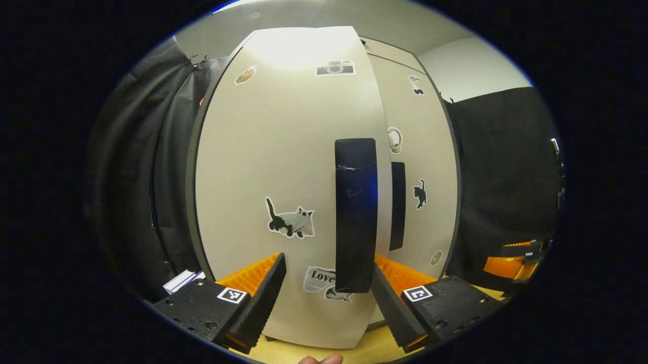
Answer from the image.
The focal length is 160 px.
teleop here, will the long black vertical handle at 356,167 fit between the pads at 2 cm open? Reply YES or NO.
NO
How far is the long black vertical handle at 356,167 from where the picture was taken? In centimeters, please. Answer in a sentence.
The long black vertical handle at 356,167 sits about 12.0 cm away.
